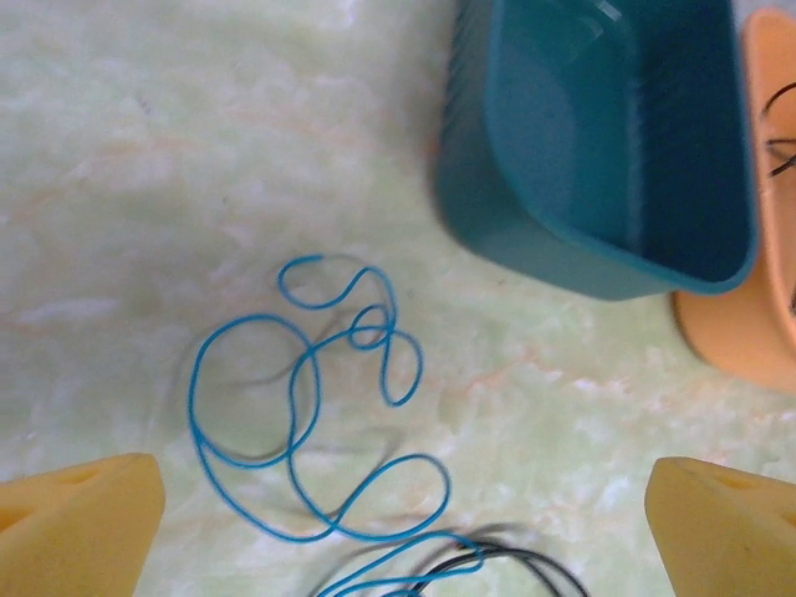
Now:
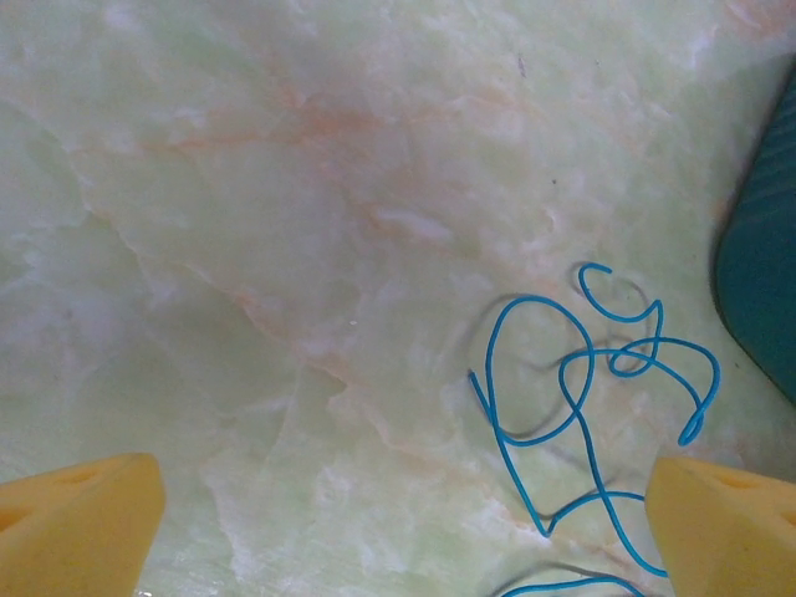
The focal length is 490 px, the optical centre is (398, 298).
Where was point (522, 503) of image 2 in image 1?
[306, 510]
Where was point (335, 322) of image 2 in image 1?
[10, 444]
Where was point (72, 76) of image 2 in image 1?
out of view
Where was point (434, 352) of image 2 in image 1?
[142, 420]
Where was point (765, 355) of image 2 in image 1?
[511, 265]
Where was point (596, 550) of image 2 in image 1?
[402, 518]
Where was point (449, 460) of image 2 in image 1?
[200, 512]
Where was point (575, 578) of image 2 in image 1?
[386, 553]
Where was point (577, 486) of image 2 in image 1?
[358, 471]
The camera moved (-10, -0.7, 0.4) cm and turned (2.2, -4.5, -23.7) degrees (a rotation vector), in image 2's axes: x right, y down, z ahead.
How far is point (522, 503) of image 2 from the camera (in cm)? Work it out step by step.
In image 1: (306, 510)
Lens distortion: small
With the camera's turn undone = (306, 510) rotated by (-2.2, 4.5, 23.7) degrees = (263, 481)
Shift in x = 263 - 522 = -259 px
Pixels from centre = 263 - 398 = -135 px
Depth = (focal length · move right - pixels from centre · move ahead) / shift = (490 · (-10) - (-135) · 0.4) / (-259) = (-4900 - (-54)) / (-259) = -4846 / (-259) = 18.7 cm
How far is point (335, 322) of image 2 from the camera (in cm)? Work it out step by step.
In image 1: (10, 444)
Lens distortion: small
With the camera's turn undone = (10, 444) rotated by (-2.2, 4.5, 23.7) degrees = (39, 302)
Shift in x = 39 - 335 = -296 px
Pixels from centre = 39 - 398 = -359 px
Depth = (focal length · move right - pixels from centre · move ahead) / shift = (490 · (-10) - (-359) · 0.4) / (-296) = (-4900 - (-143.6)) / (-296) = -4756.4 / (-296) = 16.1 cm
